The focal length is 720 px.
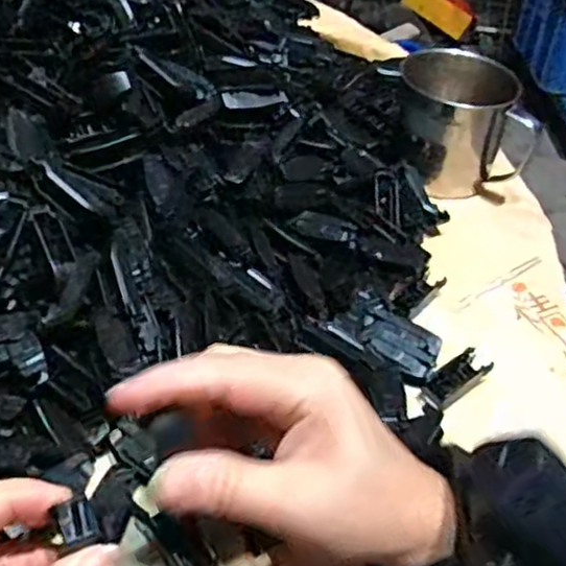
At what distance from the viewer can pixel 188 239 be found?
426 millimetres

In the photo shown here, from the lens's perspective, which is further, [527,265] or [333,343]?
[527,265]

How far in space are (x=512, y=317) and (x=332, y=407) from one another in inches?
9.87

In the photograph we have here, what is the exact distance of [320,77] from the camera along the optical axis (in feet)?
1.90

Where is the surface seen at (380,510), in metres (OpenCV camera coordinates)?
(0.035, 0.080, 0.267)

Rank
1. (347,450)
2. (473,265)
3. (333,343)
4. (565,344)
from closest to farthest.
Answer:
(347,450), (333,343), (565,344), (473,265)

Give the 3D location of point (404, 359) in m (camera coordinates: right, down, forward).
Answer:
(0.072, 0.043, 0.427)

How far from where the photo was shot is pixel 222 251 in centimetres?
42.9

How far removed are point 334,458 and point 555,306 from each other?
0.28 meters

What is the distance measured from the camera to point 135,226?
0.42 metres

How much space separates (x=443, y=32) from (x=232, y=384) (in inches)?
101.38

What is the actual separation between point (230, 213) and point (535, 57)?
2069mm

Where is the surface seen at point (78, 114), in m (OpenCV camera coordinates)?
(-0.128, -0.107, 0.446)

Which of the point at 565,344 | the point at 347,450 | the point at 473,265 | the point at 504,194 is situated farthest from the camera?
the point at 504,194

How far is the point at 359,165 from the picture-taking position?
52.5 cm

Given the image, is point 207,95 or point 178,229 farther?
point 207,95

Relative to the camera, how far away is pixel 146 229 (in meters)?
0.42

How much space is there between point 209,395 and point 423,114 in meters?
0.36

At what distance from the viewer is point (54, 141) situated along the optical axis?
435 mm

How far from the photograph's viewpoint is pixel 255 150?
19.26 inches

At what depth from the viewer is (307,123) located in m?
0.51

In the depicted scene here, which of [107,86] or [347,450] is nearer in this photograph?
[347,450]

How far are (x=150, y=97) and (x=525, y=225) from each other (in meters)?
0.30
